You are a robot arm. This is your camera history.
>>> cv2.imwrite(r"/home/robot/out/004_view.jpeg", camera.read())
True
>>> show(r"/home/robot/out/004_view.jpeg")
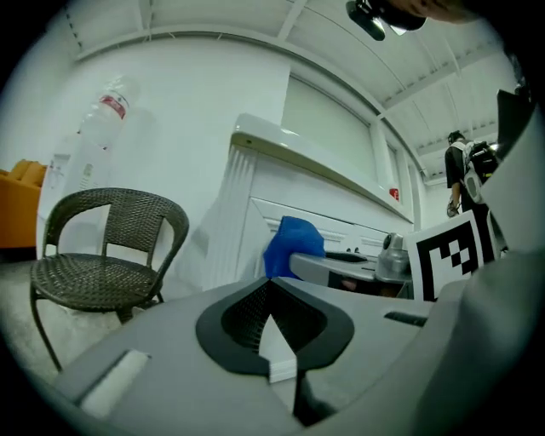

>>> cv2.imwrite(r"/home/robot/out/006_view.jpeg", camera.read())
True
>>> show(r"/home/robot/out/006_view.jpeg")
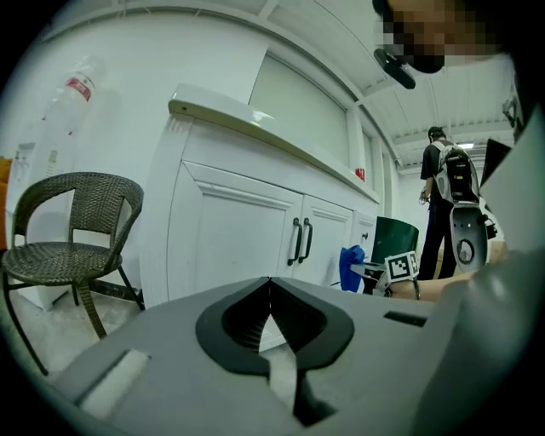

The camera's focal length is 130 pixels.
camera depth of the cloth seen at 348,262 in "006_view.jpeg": 359 mm.
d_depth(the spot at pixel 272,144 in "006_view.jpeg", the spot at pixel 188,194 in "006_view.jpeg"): 77 mm.
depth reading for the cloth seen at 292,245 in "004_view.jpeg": 161 mm.
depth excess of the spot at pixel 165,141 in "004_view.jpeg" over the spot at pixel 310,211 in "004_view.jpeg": 312 mm.
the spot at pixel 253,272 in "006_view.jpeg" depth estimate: 274 mm.
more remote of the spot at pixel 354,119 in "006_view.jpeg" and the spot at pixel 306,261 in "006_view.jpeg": The spot at pixel 354,119 in "006_view.jpeg".
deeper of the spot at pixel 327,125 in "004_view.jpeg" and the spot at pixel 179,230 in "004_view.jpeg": The spot at pixel 327,125 in "004_view.jpeg".
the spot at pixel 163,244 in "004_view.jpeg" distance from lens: 506 mm.
